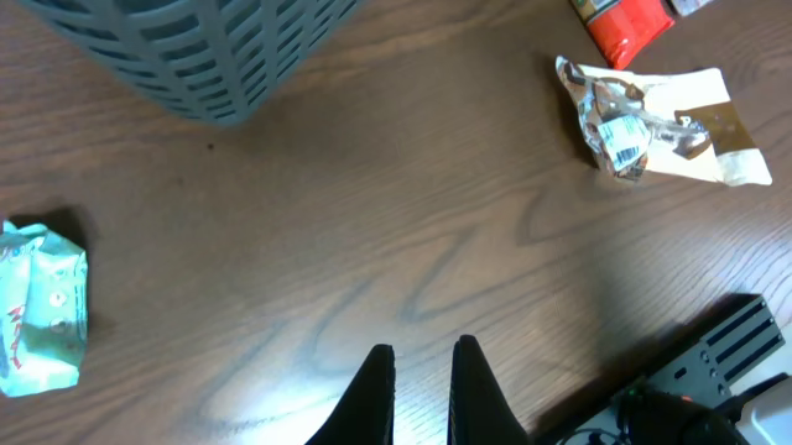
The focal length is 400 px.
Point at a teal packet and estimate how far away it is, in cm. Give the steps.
Location: (43, 308)
Edges: (44, 225), (44, 391)
Apparent size = 391 - 225 = 166 px
True size: about 11.1 cm
Depth = focal length * true size / apparent size = 400 * 11.1 / 166 = 26.7 cm
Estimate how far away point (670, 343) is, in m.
0.42
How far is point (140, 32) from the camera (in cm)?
16.6
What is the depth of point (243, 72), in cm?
25.4
